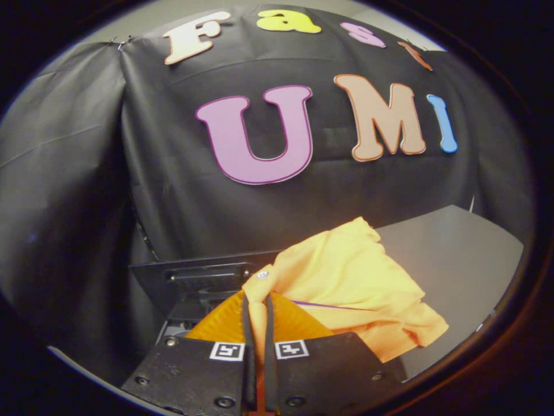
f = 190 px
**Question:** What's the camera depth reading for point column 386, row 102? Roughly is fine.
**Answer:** ~404 millimeters

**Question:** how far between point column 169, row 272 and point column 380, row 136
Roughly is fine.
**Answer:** ~645 millimeters

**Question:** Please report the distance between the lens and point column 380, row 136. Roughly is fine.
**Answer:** ~451 millimeters

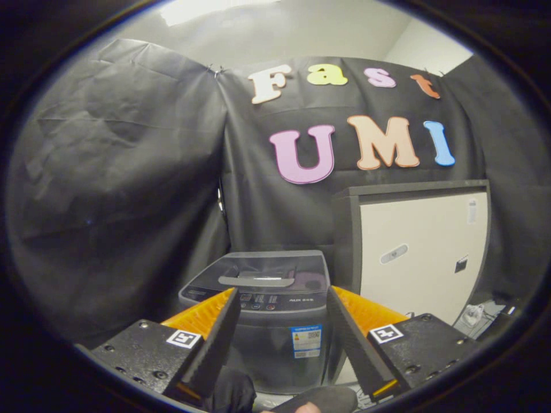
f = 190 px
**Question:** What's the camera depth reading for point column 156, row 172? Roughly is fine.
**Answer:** ~429 millimeters

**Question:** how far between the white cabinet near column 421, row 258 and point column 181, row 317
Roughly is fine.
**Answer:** ~353 millimeters

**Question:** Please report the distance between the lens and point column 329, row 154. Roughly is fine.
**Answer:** ~500 millimeters

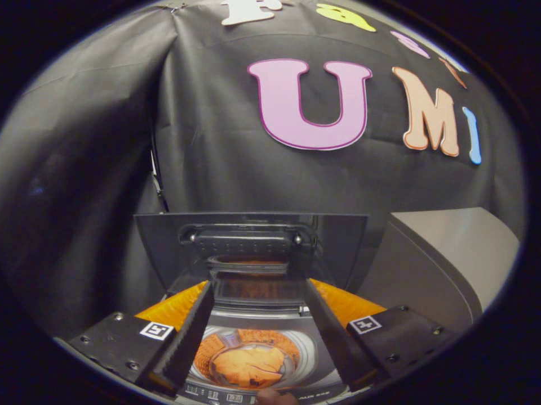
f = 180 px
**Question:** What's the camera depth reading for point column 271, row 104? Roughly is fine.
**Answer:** ~397 millimeters

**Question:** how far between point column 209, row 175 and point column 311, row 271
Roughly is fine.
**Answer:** ~362 millimeters

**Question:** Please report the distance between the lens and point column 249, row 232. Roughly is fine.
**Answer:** ~238 millimeters

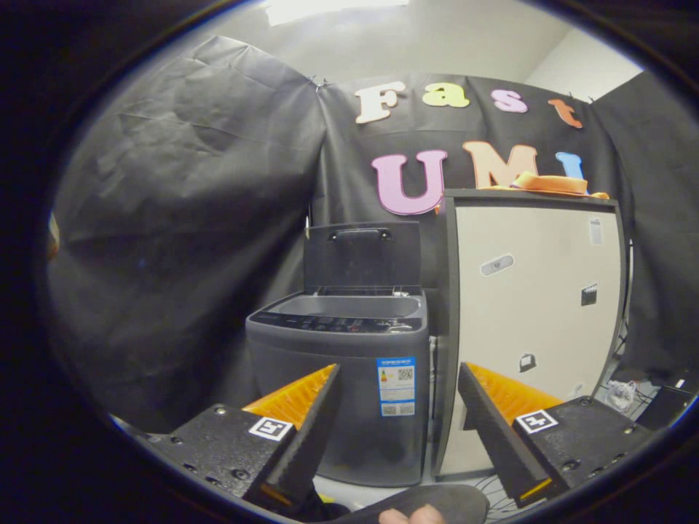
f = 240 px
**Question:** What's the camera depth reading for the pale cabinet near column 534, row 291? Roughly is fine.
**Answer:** ~286 millimeters

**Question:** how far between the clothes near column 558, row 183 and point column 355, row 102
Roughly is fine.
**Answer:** ~1038 millimeters

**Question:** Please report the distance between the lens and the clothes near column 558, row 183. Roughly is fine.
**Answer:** ~252 millimeters

